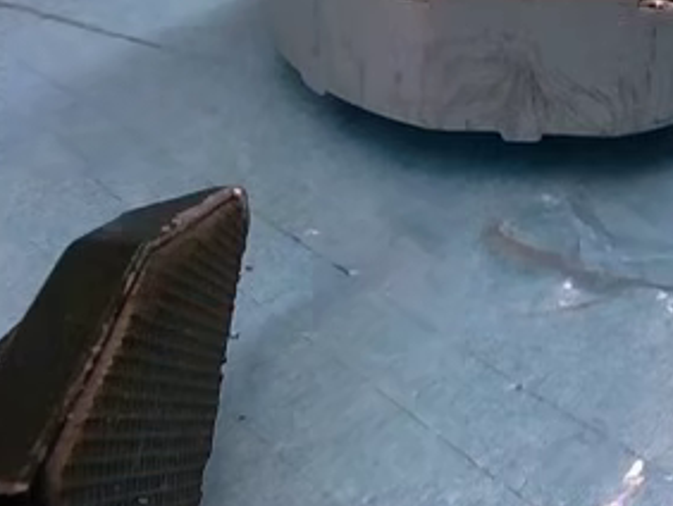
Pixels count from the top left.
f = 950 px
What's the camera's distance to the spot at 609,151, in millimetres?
Approx. 149 millimetres
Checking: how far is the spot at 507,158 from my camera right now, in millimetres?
Approx. 149 millimetres
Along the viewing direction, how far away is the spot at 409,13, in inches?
Approx. 5.0 inches
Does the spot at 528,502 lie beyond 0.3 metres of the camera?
No
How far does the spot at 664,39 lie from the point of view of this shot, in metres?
Approx. 0.126 metres
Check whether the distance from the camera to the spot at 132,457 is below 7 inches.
Yes
